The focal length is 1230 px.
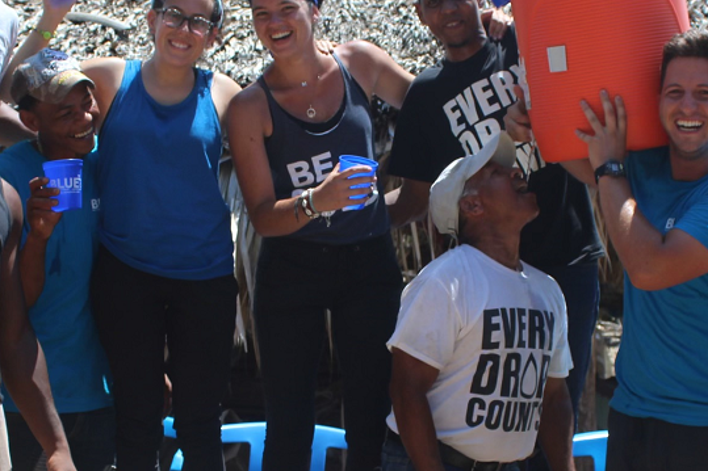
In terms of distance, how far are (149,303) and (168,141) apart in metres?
0.53

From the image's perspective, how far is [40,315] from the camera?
401 cm

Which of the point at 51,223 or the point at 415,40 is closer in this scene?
the point at 51,223

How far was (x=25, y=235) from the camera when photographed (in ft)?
13.1

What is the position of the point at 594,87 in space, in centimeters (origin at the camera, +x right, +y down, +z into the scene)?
(66, -41, 339)

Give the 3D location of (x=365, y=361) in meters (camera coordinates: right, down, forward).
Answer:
(0.04, 0.42, 4.05)

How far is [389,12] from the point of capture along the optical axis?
7.39 m

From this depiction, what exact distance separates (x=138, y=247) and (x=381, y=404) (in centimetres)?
95

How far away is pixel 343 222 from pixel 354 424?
67 cm

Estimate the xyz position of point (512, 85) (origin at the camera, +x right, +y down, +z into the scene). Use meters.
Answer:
(0.52, -0.49, 4.06)

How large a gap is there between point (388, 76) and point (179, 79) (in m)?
0.73

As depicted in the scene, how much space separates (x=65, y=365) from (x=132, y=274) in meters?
0.39

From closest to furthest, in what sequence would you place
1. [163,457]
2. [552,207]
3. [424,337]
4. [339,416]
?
[424,337] < [552,207] < [163,457] < [339,416]

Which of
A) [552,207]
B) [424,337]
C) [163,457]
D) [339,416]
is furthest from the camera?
[339,416]

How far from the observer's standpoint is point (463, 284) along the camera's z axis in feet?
11.6

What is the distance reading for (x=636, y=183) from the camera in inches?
137

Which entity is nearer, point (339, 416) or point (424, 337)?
point (424, 337)

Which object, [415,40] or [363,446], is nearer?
[363,446]

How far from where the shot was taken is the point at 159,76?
13.3 feet

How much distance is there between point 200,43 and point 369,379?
123 centimetres

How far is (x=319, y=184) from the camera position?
3.95 metres

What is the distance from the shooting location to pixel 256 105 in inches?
158

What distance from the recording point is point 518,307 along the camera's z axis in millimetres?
3565
